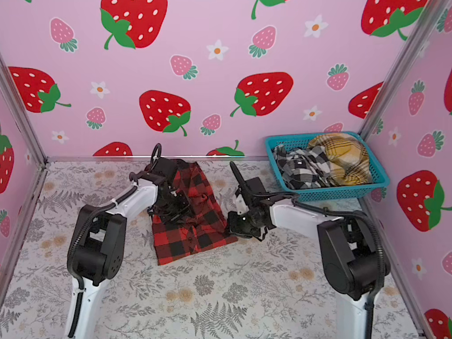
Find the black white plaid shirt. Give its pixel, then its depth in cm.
(309, 167), 107.7 cm
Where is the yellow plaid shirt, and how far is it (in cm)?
(349, 162), 109.2 cm
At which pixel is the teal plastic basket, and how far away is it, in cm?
(331, 165), 110.4 cm
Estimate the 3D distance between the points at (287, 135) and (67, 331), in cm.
93.5
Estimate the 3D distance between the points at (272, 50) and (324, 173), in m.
0.435
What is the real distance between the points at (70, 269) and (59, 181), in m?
0.617
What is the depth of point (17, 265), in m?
0.965
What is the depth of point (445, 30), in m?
0.832
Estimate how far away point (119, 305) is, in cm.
88.5
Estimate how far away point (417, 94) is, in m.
0.929
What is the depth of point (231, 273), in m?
0.942
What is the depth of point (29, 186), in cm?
121.0
